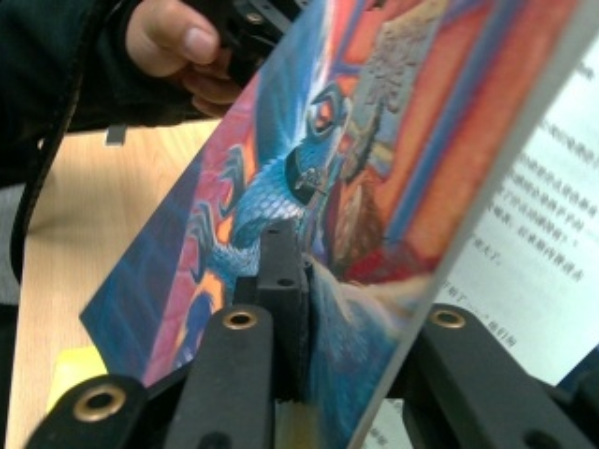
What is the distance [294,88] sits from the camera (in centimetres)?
13.9

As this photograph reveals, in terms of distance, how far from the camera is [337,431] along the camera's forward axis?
0.071 metres

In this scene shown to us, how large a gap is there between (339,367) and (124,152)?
1.486 feet

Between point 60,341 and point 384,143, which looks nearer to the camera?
point 384,143

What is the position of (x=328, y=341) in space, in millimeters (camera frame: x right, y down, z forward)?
(5, 22, 78)

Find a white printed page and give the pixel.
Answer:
(571, 188)

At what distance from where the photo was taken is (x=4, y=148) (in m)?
0.344

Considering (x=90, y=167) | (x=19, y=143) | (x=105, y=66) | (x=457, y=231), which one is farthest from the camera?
(x=90, y=167)

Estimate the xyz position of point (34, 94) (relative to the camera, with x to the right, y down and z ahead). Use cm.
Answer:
(-19.0, -9.4, 28.3)

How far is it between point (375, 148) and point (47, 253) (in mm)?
334

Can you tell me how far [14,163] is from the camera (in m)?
0.368

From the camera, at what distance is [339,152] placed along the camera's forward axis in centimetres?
11.0

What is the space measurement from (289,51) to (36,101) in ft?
0.782

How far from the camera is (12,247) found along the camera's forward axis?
13.57 inches

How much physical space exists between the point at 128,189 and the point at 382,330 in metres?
0.395

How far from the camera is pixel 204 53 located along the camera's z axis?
19.6cm

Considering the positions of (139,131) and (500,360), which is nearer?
(500,360)

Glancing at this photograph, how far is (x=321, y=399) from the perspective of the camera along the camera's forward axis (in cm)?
7.8
